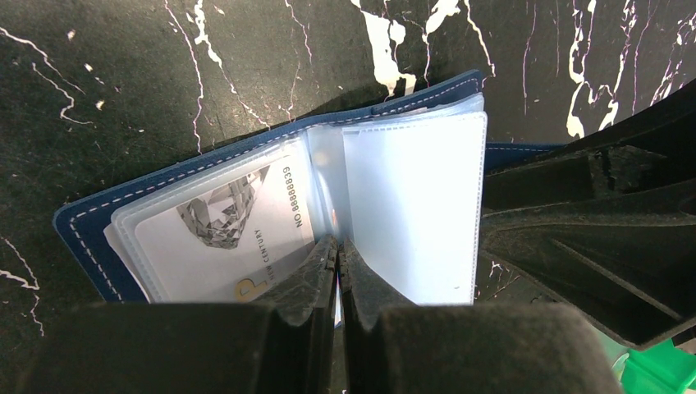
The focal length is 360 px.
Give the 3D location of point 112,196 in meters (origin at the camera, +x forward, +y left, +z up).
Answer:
(0.096, 0.063, 0.001)

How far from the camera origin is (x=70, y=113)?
0.090 metres

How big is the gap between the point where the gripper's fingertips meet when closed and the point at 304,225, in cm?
2.1

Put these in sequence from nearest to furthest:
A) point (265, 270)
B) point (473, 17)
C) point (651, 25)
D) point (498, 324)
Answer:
point (498, 324) → point (265, 270) → point (473, 17) → point (651, 25)

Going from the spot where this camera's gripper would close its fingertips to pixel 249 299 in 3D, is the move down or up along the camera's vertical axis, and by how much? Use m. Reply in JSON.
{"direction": "down", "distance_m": 0.018}

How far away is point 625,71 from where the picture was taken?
235 mm

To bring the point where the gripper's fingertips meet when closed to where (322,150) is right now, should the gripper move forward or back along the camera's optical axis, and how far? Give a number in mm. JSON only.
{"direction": "back", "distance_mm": 25}

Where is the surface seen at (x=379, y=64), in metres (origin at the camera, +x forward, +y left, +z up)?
(0.133, -0.014, 0.051)

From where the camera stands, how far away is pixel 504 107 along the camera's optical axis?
7.14 inches

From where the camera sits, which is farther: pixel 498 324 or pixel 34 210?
pixel 34 210

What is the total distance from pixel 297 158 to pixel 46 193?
0.071 metres

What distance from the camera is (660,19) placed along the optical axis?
0.235 m

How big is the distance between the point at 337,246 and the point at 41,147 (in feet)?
0.316

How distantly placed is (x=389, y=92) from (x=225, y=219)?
3.12 inches

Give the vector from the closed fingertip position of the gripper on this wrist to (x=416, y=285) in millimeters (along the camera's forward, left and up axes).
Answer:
(2, -34, -19)

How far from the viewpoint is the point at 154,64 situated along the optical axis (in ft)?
0.314

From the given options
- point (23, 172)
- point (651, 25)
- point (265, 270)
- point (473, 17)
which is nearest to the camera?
point (23, 172)

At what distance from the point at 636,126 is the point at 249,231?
0.508 feet

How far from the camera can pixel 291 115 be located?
0.122 meters

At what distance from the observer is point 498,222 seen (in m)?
0.146

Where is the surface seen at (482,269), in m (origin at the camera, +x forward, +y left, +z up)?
(0.230, -0.092, -0.045)

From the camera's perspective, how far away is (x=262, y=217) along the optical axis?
120mm

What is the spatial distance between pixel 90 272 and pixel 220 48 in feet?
0.242

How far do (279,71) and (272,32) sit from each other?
12 mm

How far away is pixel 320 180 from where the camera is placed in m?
0.130

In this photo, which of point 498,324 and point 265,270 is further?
point 265,270

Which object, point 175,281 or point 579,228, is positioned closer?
point 175,281
